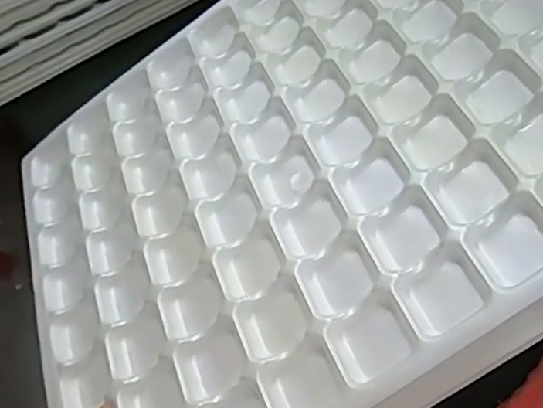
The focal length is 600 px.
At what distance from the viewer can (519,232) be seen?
29.8 cm

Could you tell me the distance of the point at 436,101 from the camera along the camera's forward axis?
35.2 centimetres

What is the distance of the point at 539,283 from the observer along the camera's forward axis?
0.277m

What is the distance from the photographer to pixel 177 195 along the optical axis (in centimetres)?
44.6

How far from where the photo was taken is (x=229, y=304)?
1.194ft

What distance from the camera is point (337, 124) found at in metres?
0.396

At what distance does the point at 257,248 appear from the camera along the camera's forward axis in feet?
1.250

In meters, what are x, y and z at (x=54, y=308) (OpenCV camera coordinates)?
(-0.153, 0.077, 0.462)

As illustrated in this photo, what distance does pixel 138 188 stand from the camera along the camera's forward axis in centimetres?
46.6

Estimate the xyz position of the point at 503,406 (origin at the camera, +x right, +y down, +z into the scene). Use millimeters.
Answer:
(154, 134, 375)

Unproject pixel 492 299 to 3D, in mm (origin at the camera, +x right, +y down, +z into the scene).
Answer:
(111, 47, 283)

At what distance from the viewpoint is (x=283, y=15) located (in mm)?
471
